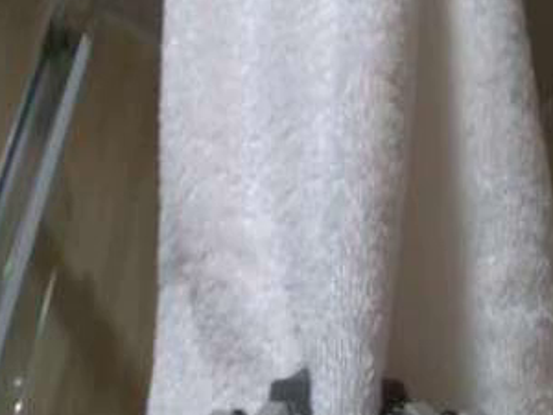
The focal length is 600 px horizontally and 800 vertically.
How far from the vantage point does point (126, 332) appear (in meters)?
0.98

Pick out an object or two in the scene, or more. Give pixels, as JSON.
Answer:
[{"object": "hanging white towel", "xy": [338, 118]}]

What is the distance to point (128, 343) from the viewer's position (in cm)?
98.0

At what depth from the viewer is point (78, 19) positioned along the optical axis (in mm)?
629

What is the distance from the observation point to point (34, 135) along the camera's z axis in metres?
0.59

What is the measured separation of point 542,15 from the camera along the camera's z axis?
3.444ft

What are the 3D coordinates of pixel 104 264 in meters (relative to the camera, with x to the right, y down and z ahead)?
(-0.282, 0.071, 1.005)

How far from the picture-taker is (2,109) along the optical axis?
100.9 centimetres

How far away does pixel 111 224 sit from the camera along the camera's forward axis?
1.03 metres

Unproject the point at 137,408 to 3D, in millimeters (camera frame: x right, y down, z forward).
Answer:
(-218, 237, 959)

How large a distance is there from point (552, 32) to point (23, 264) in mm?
956

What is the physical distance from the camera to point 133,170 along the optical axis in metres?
1.09
